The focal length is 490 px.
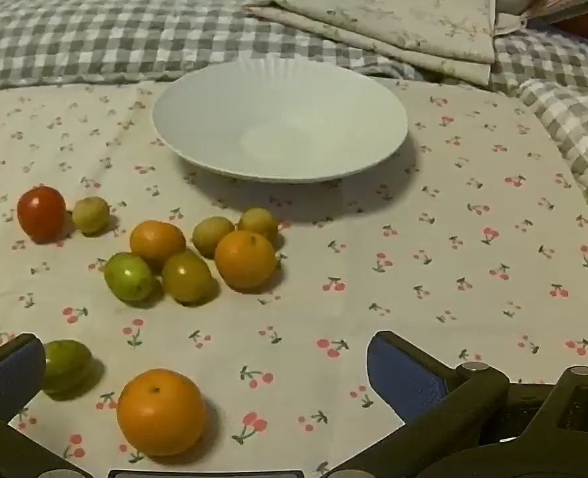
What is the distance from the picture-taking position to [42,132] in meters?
0.44

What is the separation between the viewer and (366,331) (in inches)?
11.18

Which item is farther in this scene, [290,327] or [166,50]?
[166,50]

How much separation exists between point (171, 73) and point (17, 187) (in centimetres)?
22.2

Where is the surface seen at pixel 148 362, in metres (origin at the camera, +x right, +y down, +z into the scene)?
(-0.078, 0.069, 0.258)

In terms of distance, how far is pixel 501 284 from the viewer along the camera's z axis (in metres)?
0.31

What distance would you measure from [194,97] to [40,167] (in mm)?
155

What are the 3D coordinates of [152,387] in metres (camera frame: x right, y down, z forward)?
(-0.062, 0.068, 0.210)

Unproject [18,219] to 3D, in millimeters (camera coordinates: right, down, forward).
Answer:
(-198, -13, 320)

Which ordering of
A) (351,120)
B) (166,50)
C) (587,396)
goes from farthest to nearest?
(166,50) > (351,120) > (587,396)

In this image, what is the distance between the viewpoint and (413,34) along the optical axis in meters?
0.55

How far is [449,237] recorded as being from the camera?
0.35 metres

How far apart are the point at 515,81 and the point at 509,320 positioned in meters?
0.35

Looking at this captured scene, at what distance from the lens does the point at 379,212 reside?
0.37 metres

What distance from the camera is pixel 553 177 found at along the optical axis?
1.226 feet

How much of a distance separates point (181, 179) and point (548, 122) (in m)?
0.35

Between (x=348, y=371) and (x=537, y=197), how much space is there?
0.22m

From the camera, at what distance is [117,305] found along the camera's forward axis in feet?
0.94

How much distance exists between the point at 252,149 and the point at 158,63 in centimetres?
18.8

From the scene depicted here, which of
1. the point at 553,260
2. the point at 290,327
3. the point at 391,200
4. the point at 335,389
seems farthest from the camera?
the point at 391,200

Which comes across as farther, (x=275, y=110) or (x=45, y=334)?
(x=275, y=110)

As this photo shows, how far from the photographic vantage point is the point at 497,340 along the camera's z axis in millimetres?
276

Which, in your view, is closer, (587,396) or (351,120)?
(587,396)
